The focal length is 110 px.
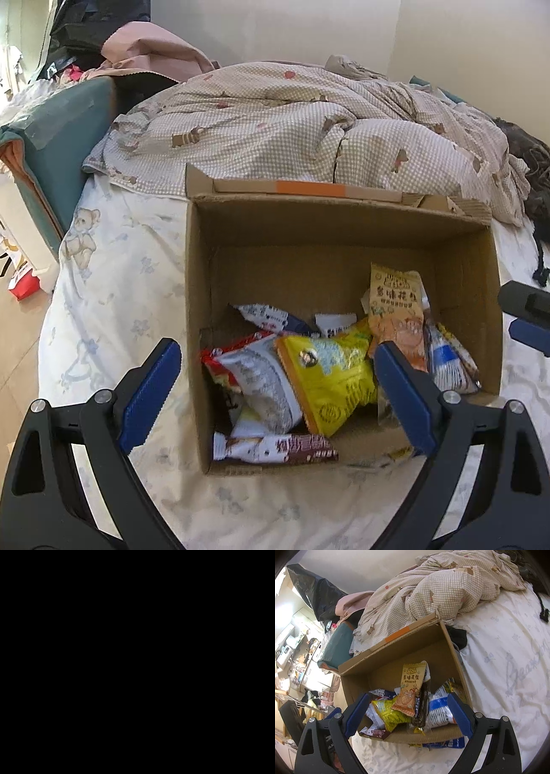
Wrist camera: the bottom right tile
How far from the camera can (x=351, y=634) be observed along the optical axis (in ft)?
2.488

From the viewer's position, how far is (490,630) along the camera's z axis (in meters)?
0.226

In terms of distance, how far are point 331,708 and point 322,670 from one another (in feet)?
3.127

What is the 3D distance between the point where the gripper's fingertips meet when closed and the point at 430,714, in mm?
79

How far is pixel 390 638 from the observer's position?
364mm

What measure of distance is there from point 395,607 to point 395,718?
0.427 metres

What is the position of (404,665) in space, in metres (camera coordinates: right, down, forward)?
(-0.010, 0.004, 0.250)

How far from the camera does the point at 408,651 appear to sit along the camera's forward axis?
245 millimetres

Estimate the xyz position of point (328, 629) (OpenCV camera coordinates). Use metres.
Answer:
(-0.795, -0.344, 0.796)

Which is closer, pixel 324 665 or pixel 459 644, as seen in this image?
pixel 459 644

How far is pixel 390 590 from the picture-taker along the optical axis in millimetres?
450

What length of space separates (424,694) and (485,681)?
14.8 centimetres

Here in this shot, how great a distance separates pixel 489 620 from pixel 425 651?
240 millimetres

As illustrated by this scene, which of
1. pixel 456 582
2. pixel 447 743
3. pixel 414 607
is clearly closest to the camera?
pixel 447 743

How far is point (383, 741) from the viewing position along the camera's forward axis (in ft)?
0.615

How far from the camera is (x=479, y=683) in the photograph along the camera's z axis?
0.202m

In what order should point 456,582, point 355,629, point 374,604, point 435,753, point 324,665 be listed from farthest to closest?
point 355,629
point 374,604
point 324,665
point 456,582
point 435,753

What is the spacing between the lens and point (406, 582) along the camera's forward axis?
39.8cm

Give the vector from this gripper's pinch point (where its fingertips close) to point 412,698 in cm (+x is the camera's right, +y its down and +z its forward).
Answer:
(0.7, 2.6, 5.9)

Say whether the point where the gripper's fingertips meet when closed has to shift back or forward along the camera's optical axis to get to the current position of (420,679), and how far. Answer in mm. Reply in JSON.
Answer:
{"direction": "forward", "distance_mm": 77}

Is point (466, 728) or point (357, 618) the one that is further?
point (357, 618)

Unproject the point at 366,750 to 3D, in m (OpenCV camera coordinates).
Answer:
(-0.156, 0.319, 0.273)

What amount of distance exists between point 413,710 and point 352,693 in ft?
0.621

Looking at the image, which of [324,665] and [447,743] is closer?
[447,743]

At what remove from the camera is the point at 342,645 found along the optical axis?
61.7 cm

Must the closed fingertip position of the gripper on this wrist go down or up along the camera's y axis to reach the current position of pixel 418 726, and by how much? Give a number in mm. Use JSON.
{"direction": "down", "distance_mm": 81}

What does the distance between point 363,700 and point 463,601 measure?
1.186 feet
